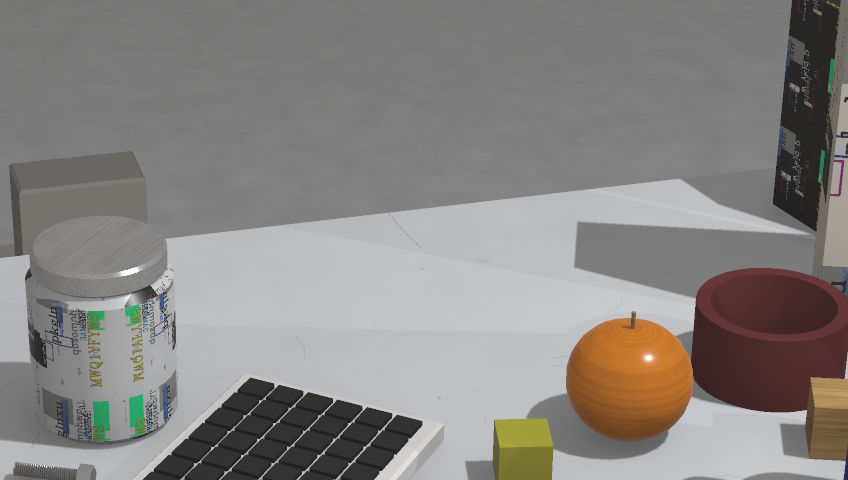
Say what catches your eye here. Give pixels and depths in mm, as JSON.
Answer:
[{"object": "bolt", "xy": [54, 472], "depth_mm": 1299}, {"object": "jar", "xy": [102, 329], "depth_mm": 1302}]

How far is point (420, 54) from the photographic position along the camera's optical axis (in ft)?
12.97

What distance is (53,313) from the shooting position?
4.277 feet

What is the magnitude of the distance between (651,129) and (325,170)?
534 millimetres

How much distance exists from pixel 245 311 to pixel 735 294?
307 mm

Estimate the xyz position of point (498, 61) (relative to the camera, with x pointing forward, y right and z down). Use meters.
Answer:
(3.931, 0.124, -0.298)

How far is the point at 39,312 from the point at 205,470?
13.0 cm

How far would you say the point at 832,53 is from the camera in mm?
1545

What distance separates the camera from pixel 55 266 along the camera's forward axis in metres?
1.30

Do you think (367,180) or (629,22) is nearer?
(367,180)

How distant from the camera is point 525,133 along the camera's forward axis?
144.52 inches

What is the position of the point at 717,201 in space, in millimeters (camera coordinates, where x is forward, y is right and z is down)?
(1643, 205, -27)

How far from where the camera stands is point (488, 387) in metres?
1.41

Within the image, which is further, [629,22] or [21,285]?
[629,22]

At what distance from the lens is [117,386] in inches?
51.98

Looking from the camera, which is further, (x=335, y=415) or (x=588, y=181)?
(x=588, y=181)

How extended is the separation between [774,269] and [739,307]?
0.03 m

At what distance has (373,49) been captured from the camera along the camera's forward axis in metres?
3.97
